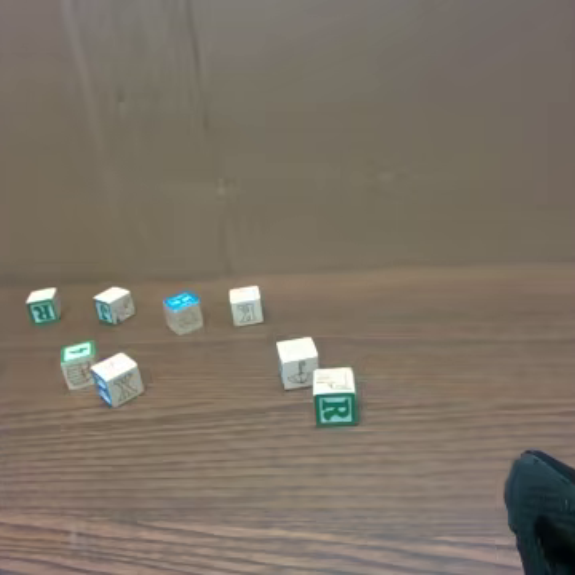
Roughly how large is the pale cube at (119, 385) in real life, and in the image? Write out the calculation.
Actual size ≈ 4.1 cm
Edge pixels: (108, 358), (127, 402)
Size in the image = √((127 − 108)² + (402 − 358)²) = 48 px
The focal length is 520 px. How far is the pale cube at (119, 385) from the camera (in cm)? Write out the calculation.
Distance from the camera = focal length × actual size ÷ size in the image = 520 × 4.1 ÷ 48 = 44.4 cm
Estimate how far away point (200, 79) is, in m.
0.56
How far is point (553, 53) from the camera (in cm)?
49.3
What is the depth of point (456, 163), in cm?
55.2
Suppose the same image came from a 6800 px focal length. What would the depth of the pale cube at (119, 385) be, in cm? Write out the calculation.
Distance from the camera = focal length × actual size ÷ size in the image = 6800 × 4.1 ÷ 48 = 580.8 cm
